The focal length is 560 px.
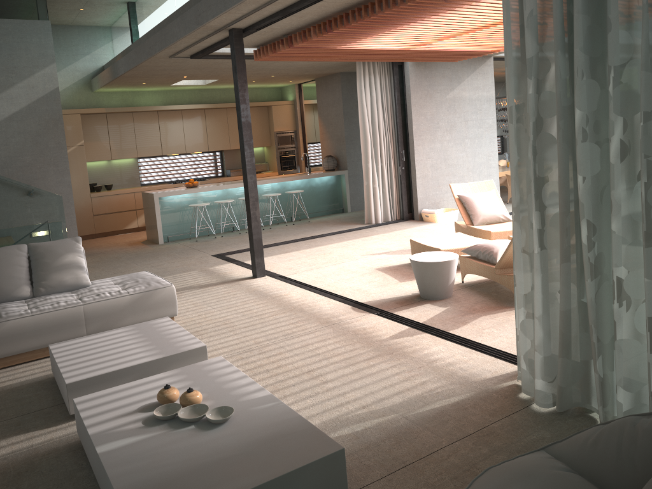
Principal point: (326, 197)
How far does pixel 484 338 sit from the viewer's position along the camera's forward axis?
14.2 feet

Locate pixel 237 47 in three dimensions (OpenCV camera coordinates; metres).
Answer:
(-1.02, -1.74, 6.52)

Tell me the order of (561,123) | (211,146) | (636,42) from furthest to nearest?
(211,146), (561,123), (636,42)

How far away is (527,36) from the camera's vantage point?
3.02m

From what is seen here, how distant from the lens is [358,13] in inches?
227

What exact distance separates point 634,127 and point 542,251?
31.4 inches

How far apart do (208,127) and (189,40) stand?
5.72m

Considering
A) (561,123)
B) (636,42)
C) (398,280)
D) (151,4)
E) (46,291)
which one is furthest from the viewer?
(151,4)

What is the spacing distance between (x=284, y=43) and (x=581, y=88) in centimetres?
491

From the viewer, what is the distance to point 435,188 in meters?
10.4

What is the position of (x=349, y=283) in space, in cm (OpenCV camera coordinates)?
(26, 96, 629)

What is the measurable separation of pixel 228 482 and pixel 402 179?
830 centimetres

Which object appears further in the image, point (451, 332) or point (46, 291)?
point (46, 291)

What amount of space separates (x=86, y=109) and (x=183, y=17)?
5.33 meters

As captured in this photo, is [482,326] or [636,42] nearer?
[636,42]

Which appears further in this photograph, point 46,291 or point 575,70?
point 46,291

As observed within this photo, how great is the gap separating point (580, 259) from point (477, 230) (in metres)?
4.48

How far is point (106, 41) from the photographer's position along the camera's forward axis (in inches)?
463

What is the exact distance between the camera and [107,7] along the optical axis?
10.3 metres

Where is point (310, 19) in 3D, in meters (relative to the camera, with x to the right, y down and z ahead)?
(-0.18, -2.01, 6.36)

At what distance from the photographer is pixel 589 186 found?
278 centimetres

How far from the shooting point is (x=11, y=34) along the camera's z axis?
8536 mm

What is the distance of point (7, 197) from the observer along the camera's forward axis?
7.45 m
